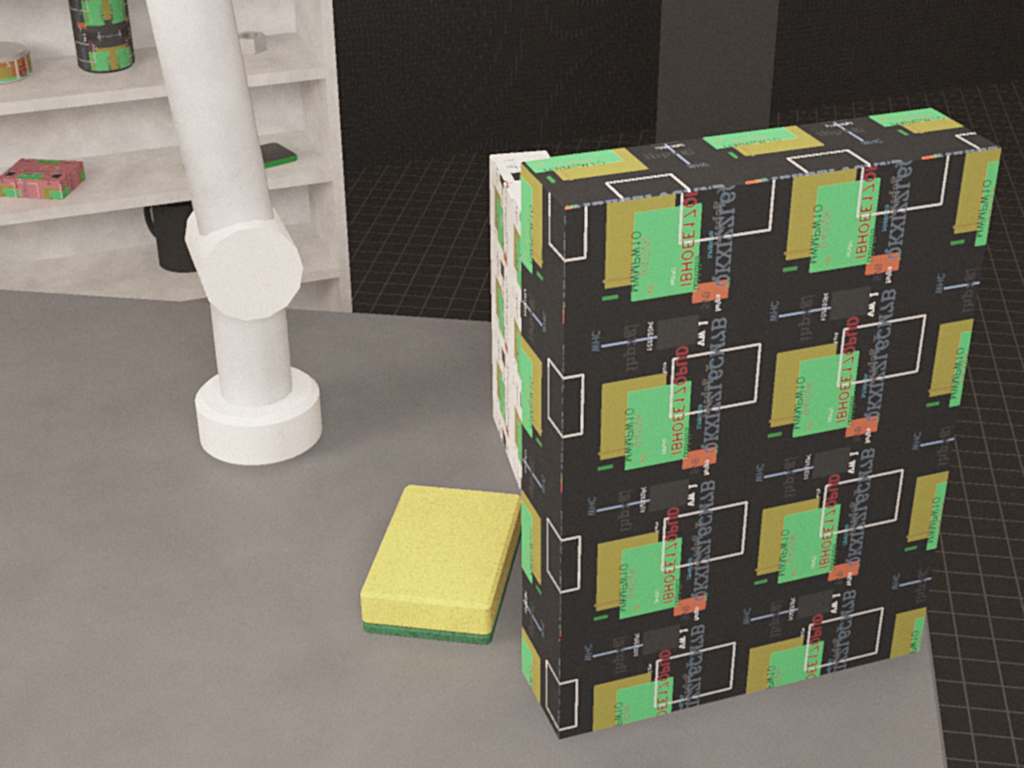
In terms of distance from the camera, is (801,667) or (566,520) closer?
(566,520)

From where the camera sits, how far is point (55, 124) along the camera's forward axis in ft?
6.748

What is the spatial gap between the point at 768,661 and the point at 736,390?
0.524 ft

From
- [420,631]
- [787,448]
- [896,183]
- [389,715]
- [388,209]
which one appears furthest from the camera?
[388,209]

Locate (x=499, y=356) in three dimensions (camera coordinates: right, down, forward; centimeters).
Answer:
(-0.8, -1.7, 91.6)

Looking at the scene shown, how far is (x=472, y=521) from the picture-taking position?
32.15 inches

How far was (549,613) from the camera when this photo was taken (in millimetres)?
683

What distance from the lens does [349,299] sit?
213.9cm

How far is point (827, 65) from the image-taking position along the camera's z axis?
357.8 centimetres

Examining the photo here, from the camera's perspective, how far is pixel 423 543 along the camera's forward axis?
31.45 inches

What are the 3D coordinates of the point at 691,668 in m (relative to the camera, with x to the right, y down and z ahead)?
(0.085, 0.135, 0.710)

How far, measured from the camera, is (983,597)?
193.5cm

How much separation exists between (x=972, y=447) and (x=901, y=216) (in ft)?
5.657

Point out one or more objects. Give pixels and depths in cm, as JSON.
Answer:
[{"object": "box", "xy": [739, 405], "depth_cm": 64.4}]

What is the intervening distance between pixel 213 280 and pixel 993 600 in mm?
1382

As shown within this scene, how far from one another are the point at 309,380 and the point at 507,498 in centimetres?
17.4

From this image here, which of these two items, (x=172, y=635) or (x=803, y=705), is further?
(x=172, y=635)

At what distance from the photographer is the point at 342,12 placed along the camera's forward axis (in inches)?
122.62
